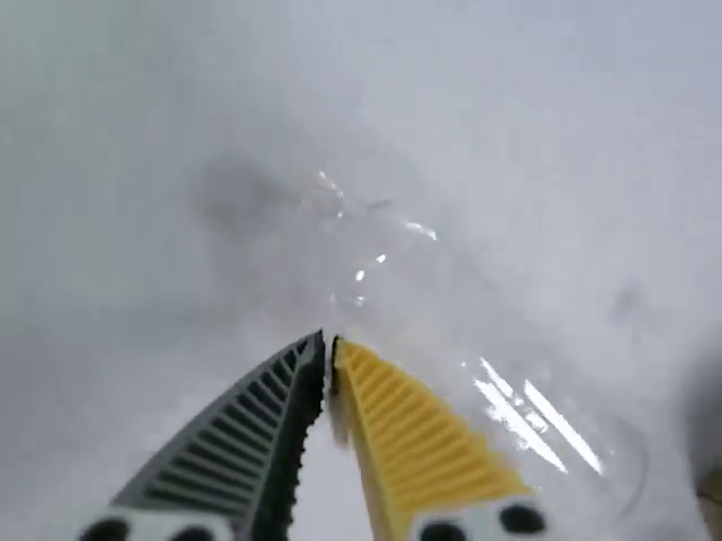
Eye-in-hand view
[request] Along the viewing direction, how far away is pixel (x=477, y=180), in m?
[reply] 0.175
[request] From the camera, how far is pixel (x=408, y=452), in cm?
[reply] 9.4
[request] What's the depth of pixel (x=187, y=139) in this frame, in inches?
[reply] 6.0
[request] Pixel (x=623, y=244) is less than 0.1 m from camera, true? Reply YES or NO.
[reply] NO
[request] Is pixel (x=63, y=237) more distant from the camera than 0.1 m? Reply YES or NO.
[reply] YES
